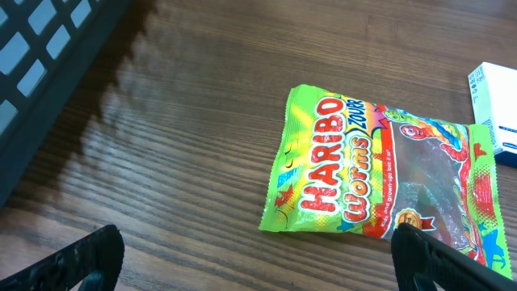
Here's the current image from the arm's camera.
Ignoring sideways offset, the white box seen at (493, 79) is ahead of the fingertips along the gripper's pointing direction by 19.0 centimetres.
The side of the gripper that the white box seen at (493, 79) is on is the right.
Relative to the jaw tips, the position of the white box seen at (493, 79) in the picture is higher.
